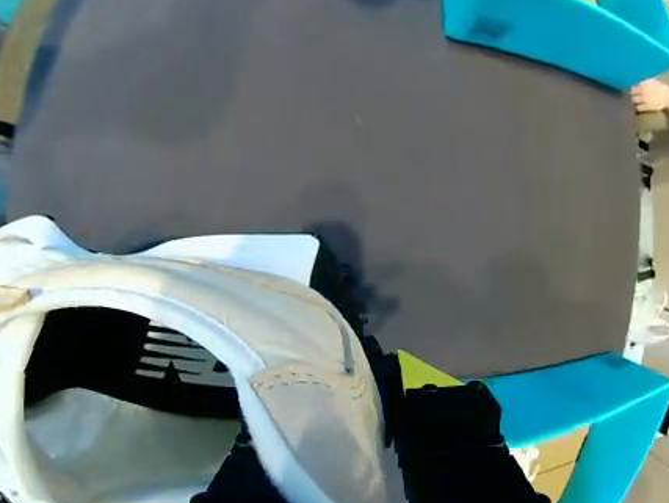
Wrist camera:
How far is the surface at (257, 170) from where the picture was taken? In centimetres, please. Leave out the unit.

32.4

How far is the surface at (116, 99) from where the picture was taken? In centimetres, please. Leave out the unit.

31.1

How far is the surface at (188, 27) from where the picture was taken? In centimetres, please. Leave out the unit.

30.3

How far is the surface at (149, 180) from where the picture was taken? In centimetres, please. Leave out the unit.

32.4

